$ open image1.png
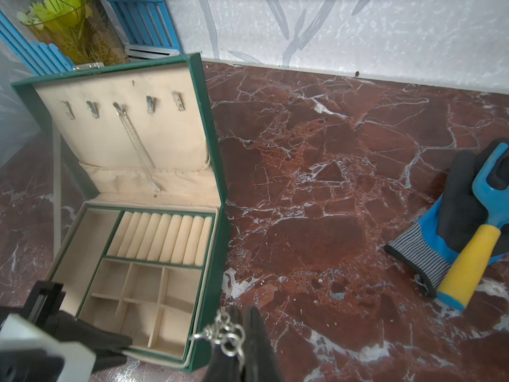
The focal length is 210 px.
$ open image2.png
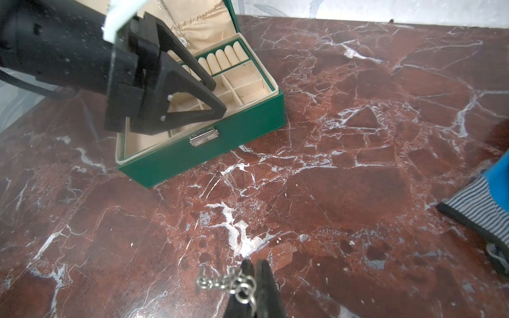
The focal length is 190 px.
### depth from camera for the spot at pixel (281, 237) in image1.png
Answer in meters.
0.323 m.

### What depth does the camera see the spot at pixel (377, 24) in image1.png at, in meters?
0.425 m.

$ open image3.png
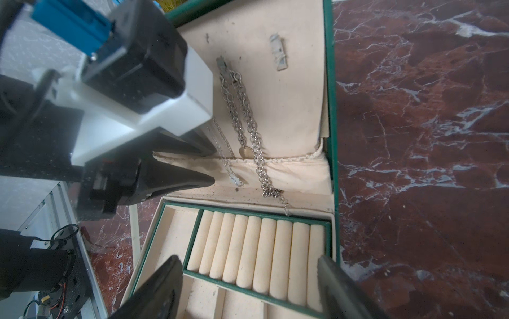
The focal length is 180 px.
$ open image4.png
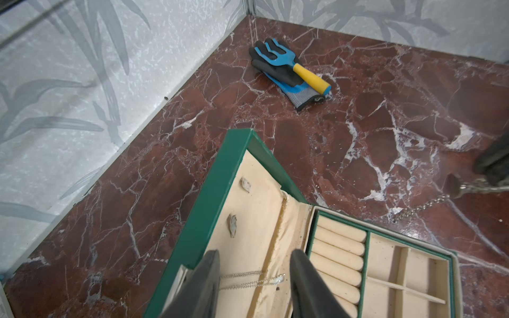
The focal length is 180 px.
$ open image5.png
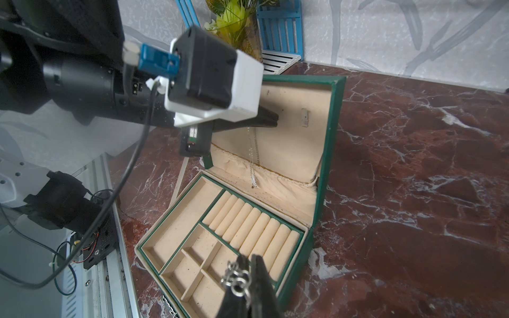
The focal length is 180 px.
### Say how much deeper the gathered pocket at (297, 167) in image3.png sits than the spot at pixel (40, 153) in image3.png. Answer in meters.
0.061 m.

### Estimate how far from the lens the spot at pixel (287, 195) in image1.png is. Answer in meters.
0.355 m.

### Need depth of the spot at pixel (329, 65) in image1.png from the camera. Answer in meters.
0.511 m.

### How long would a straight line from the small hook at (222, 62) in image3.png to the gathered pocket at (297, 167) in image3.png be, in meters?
0.105 m.

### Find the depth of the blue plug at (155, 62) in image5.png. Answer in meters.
0.085 m.

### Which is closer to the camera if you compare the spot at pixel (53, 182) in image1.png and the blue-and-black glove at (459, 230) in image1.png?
The blue-and-black glove at (459, 230) in image1.png.

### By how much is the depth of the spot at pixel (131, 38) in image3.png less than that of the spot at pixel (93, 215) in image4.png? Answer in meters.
0.311 m.

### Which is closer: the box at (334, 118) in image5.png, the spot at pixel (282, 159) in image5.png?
The box at (334, 118) in image5.png.

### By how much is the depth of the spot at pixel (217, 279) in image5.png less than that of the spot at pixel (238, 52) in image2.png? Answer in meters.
0.073 m.

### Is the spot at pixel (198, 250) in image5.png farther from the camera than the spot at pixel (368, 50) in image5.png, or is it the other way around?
The spot at pixel (368, 50) in image5.png.

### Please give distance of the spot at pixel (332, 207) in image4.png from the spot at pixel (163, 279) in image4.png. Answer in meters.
0.276 m.

